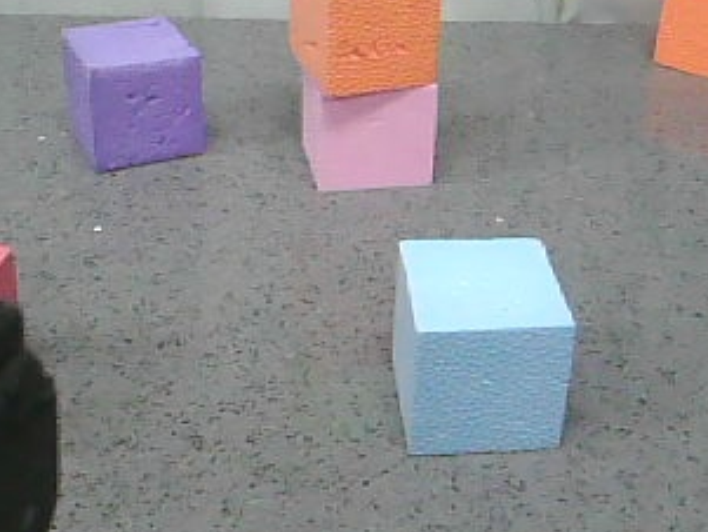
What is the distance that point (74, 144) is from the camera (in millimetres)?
647

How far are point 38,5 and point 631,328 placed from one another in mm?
489

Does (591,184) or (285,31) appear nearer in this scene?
(591,184)

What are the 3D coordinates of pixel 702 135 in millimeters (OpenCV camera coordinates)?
(210, -78, 682)

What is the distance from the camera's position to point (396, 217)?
0.594 m

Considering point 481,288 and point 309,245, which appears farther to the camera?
point 309,245

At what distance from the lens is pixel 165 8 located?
80.8 centimetres

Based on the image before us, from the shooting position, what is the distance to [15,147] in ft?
2.107

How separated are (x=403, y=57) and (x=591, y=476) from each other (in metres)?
0.234

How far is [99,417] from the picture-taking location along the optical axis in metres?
0.464

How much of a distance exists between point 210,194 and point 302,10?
0.107 m

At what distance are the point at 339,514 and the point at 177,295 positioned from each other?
15.1 cm

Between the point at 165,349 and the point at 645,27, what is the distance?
48.2 cm

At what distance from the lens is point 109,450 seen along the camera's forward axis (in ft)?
1.474

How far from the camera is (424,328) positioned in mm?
419

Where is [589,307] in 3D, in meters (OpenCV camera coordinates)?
(0.109, 0.019, 0.532)

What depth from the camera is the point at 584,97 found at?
721 millimetres

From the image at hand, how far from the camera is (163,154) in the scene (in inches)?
24.87

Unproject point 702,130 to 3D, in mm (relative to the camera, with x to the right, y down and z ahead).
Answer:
(211, -81, 685)

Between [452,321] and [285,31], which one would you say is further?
[285,31]

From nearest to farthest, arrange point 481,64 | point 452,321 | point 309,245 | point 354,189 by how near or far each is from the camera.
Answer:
point 452,321
point 309,245
point 354,189
point 481,64

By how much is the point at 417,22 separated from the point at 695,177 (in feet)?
0.629

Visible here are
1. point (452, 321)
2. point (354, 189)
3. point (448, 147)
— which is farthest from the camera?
point (448, 147)
